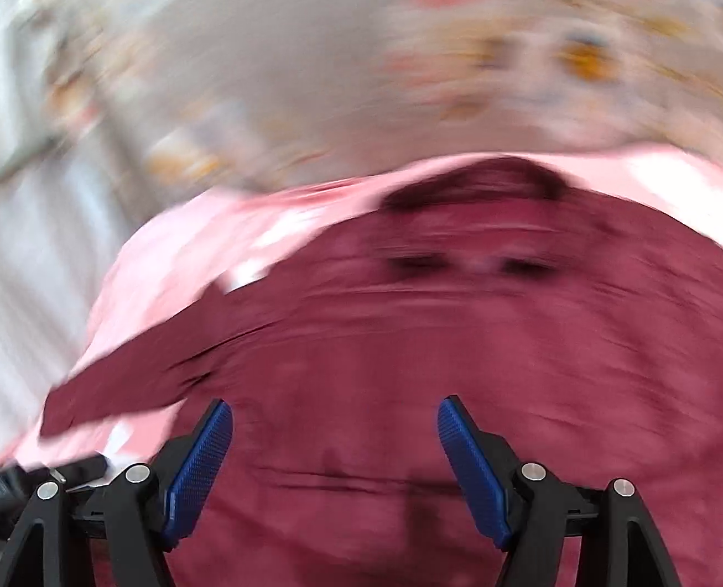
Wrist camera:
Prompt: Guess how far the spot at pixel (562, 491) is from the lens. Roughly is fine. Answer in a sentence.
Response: I'd estimate 6 centimetres.

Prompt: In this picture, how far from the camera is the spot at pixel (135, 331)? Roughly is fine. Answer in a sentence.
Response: The spot at pixel (135, 331) sits about 46 centimetres away.

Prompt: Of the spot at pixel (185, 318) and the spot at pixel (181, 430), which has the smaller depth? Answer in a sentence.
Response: That would be the spot at pixel (181, 430).

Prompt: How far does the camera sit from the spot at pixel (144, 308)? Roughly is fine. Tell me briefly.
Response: 48 centimetres or so.

